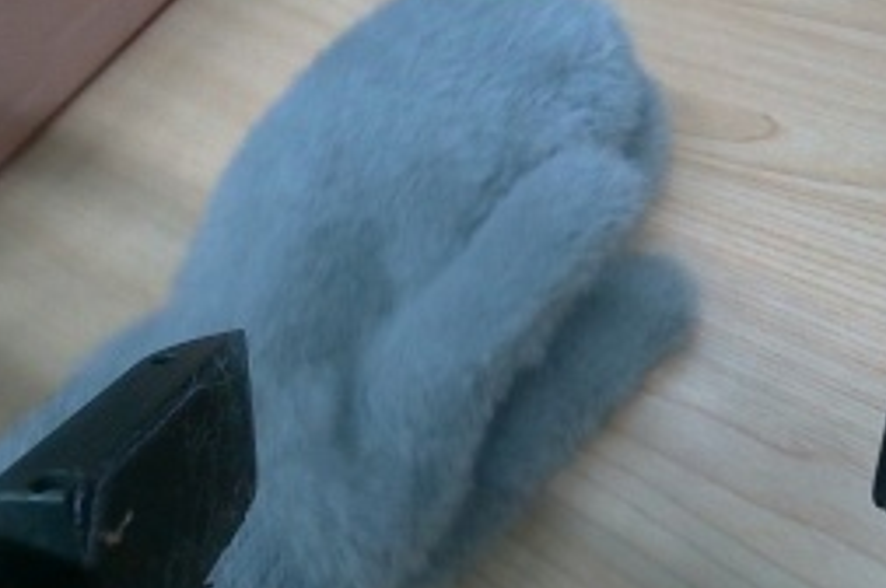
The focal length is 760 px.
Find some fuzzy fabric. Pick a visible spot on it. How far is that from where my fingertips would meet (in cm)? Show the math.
Where the fingertips would meet: at (548, 397), depth: about 11.2 cm
Fuzzy fabric: at (457, 313), depth: about 16.0 cm
Forward = object depth - fingertip depth = 16.0 - 11.2 = 4.8 cm
Right of the fingertips: about -1.5 cm
Down from the fingertips: about -1.4 cm
Distance = sqrt(forward^2 + right^2 + down^2) = sqrt(4.8^2 + (-1.5)^2 + (-1.4)^2) = 5.2 cm
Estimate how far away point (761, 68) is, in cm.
24.6
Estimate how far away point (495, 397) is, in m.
0.16
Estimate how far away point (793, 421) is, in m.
0.19
